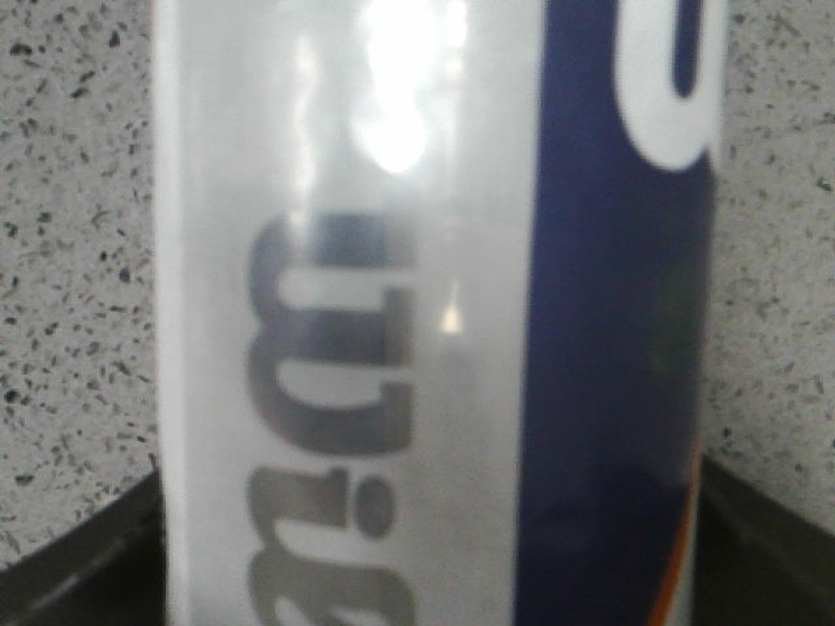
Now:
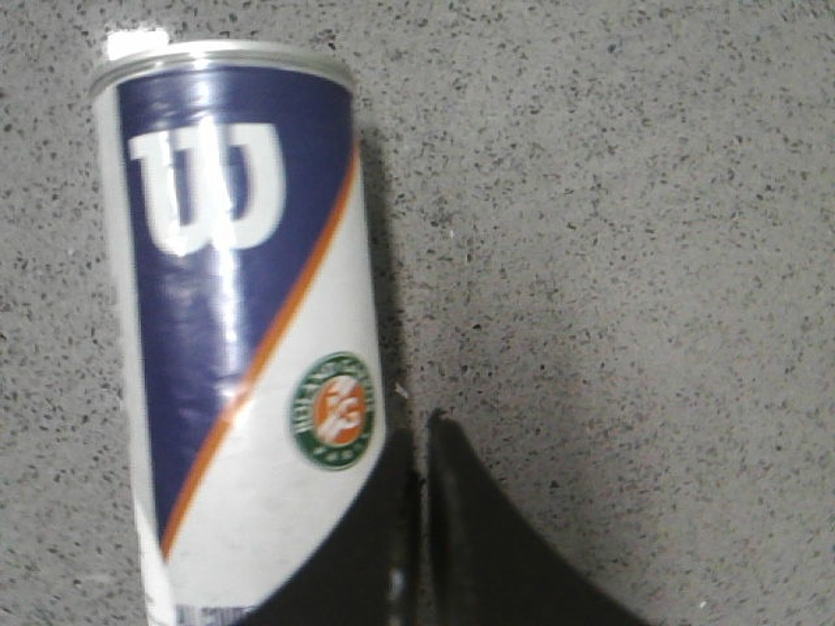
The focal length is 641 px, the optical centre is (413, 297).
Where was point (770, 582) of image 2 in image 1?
out of view
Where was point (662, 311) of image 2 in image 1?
out of view
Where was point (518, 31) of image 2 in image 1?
out of view
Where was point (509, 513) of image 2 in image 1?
on the gripper
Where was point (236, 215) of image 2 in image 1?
moved
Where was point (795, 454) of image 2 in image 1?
out of view
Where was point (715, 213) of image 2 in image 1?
out of view
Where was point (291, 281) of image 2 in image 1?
moved
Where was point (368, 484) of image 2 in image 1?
on the gripper
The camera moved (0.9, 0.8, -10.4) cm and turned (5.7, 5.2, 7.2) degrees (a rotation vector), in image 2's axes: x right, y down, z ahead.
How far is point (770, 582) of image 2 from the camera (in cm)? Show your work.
Match in image 1: out of view, so can't triangulate
Depth ≈ 26.2 cm
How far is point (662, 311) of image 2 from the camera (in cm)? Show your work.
Match in image 1: out of view, so can't triangulate
Depth ≈ 25.5 cm
